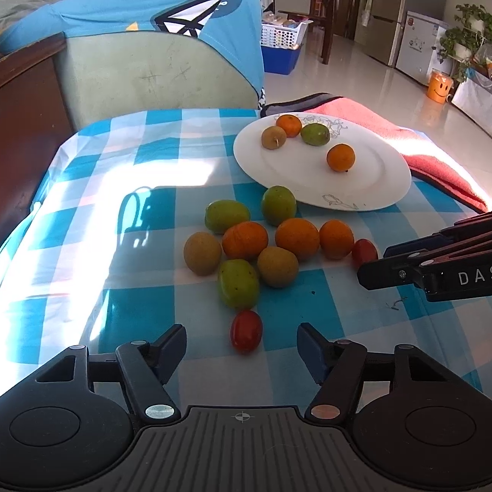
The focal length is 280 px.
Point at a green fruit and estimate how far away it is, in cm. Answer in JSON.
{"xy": [223, 214], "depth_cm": 21.4}
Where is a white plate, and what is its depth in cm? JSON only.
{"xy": [378, 180], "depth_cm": 27.2}
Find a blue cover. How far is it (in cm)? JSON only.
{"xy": [229, 26], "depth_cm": 29.2}
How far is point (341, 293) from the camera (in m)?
0.198
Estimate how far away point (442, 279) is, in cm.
10.7
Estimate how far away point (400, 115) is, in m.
1.277
